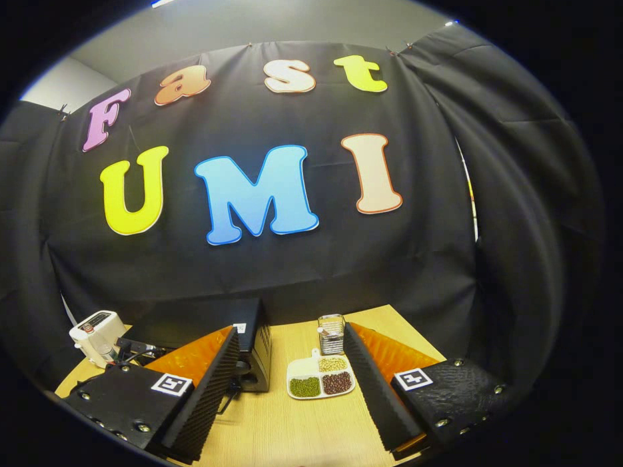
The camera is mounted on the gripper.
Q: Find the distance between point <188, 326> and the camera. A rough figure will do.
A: 37 cm
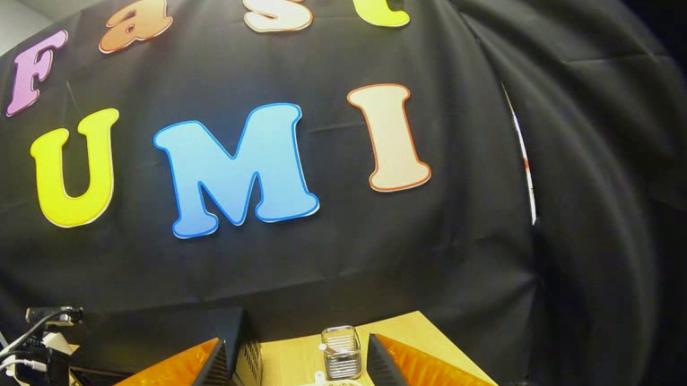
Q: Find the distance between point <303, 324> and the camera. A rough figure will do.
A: 64 cm
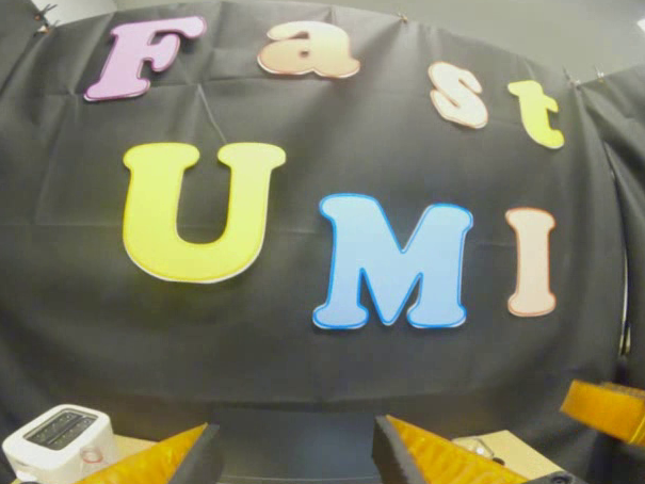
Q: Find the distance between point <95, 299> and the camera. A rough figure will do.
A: 60 cm
